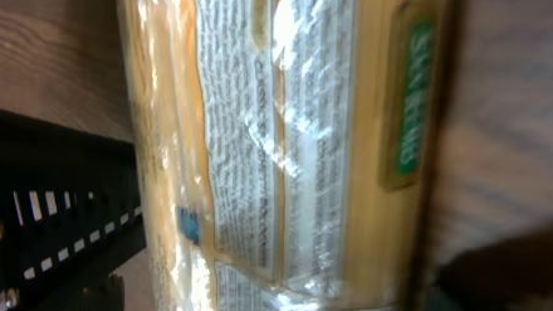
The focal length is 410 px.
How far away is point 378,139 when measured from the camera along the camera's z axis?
7.6cm

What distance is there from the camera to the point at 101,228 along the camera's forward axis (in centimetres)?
13.0

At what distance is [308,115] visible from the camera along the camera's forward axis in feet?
0.252

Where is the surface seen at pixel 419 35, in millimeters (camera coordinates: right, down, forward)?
(25, -21, 71)

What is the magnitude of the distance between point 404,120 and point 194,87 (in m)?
0.045

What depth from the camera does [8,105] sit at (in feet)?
1.003

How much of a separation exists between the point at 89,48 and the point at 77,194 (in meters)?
0.096

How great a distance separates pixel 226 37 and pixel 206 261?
57 mm

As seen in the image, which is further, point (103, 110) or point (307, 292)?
point (103, 110)

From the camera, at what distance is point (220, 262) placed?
102mm

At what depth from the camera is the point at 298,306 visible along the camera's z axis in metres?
0.093

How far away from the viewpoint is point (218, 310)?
0.108 m

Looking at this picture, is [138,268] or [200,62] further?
[138,268]

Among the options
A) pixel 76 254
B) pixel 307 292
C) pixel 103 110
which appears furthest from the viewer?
pixel 103 110

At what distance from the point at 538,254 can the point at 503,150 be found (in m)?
0.021

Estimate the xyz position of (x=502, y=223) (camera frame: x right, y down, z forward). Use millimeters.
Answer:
(45, 14, 82)

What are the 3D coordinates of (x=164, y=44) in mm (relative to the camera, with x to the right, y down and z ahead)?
(-25, -25, 91)

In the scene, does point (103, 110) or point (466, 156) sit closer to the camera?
point (466, 156)

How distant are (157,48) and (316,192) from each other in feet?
0.159

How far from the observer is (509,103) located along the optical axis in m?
0.076

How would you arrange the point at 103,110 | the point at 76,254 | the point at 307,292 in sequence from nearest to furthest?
1. the point at 307,292
2. the point at 76,254
3. the point at 103,110

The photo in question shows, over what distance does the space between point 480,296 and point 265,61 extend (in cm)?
6.8

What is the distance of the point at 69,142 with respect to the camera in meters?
0.138
